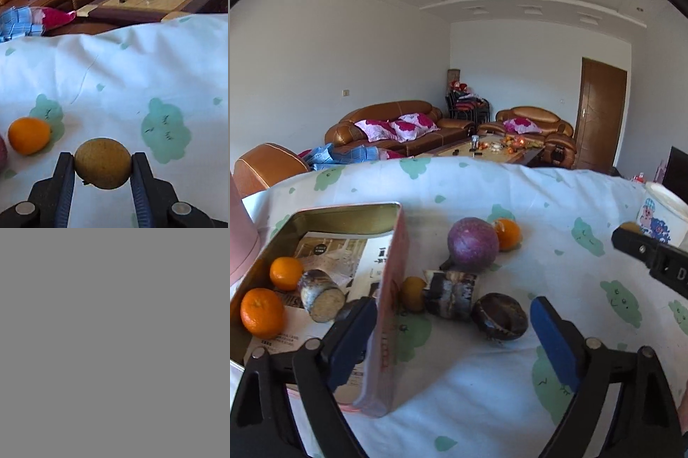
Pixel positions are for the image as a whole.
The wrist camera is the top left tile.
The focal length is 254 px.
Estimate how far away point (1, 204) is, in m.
0.192
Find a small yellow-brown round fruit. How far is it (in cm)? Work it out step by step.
Position in the image: (102, 168)
Edges: (73, 163), (132, 163)
Apparent span = 132 - 73 = 59 px
Real span ≈ 2.7 cm
Distance from the camera = focal length × real span / apparent span = 254 × 2.7 / 59 = 11.6 cm
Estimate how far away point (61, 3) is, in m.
2.073
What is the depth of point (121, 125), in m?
0.242
